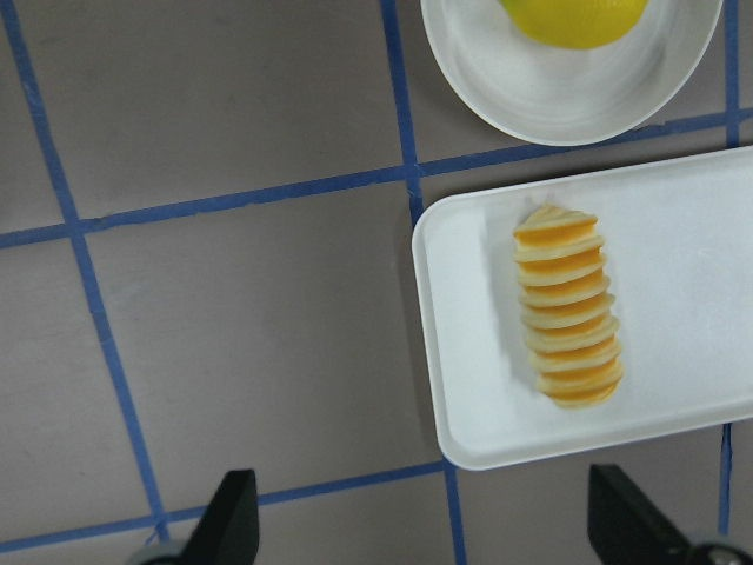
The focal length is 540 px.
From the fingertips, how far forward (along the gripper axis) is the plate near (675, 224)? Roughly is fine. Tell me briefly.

26 cm along the approach axis.

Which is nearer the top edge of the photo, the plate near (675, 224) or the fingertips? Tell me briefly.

The plate near (675, 224) is nearer the top of the photo than the fingertips.

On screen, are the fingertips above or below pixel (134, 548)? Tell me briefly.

In the camera image, the fingertips are above pixel (134, 548).

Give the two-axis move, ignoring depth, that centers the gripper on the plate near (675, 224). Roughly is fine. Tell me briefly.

The offset is 21 cm to the right and 8 cm up.

